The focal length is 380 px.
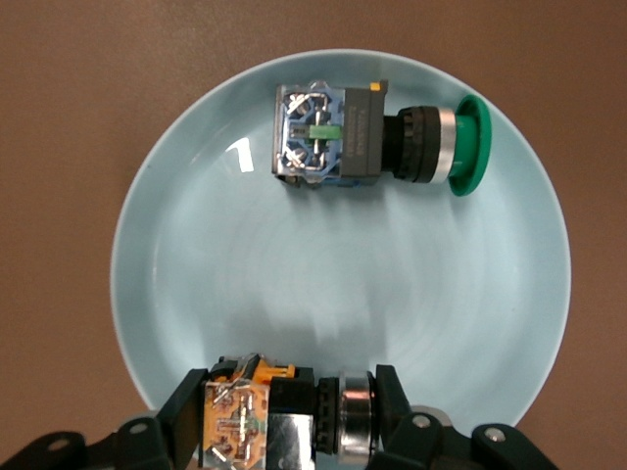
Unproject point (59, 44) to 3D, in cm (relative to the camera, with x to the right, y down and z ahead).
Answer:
(-10.9, -8.2, 15.9)

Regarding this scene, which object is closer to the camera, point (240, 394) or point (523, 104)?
point (240, 394)

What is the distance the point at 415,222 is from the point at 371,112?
55 millimetres

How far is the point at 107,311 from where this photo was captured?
166 millimetres

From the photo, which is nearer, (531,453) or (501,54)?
(531,453)

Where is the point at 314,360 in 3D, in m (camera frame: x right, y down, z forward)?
(-0.001, 0.054, 0.167)

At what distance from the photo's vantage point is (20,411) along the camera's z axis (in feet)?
0.548

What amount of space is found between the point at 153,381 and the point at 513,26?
0.215 metres

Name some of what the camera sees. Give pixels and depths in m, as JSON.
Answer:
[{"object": "orange switch", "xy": [258, 423], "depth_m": 0.127}, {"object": "light blue plate", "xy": [342, 279], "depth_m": 0.166}, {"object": "green button", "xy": [362, 132], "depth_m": 0.132}]

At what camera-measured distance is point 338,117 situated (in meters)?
0.134

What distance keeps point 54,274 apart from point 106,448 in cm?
9.0

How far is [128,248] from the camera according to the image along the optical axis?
0.492 feet

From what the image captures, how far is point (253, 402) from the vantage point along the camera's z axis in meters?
0.128

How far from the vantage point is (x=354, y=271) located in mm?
166

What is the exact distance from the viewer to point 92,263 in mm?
165

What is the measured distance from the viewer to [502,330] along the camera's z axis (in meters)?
0.164

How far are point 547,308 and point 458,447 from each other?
7.9 centimetres

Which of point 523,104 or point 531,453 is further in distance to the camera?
point 523,104
